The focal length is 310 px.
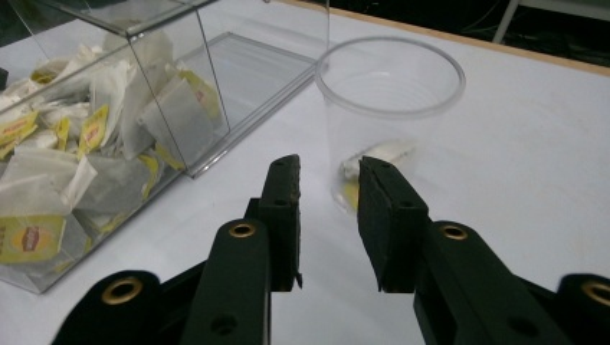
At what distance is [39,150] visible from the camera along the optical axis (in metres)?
0.173

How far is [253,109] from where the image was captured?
0.859ft

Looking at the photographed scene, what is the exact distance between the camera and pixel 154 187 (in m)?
0.214

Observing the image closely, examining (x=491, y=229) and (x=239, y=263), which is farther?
(x=491, y=229)

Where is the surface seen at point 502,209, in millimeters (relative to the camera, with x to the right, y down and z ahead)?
(133, 25, 208)

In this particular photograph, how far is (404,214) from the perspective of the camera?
7.4 centimetres

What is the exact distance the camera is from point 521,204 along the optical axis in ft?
0.686

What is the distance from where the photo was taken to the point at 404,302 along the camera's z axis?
0.170 meters

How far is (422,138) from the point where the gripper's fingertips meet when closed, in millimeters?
62

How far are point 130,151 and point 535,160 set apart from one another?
0.943 feet

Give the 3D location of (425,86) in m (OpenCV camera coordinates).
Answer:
(0.065, -0.046, 0.168)

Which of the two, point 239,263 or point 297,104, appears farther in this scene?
point 297,104

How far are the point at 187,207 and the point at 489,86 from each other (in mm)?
294

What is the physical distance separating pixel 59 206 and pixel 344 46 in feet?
0.588

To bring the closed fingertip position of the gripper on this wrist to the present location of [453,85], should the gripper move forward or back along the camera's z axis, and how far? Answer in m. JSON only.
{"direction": "forward", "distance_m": 0.035}

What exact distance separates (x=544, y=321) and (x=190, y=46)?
0.198 m

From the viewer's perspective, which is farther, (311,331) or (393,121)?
(311,331)

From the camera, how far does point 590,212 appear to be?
20.4 centimetres

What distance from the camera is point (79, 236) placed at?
184 mm

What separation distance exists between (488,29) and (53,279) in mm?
2077

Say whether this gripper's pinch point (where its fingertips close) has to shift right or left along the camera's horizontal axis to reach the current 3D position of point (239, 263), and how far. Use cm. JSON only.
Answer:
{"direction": "left", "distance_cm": 2.2}

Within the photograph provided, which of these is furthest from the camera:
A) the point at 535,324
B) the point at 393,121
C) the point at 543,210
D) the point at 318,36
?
the point at 318,36

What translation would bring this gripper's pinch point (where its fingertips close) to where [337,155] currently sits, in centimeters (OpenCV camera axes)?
(1.0, -1.6, 6.4)

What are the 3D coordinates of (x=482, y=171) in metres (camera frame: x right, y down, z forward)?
(0.132, 0.000, 0.230)

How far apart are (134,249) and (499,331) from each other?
0.206 metres

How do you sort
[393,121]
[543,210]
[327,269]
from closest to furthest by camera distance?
[393,121]
[327,269]
[543,210]

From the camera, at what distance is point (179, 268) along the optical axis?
18.8 cm
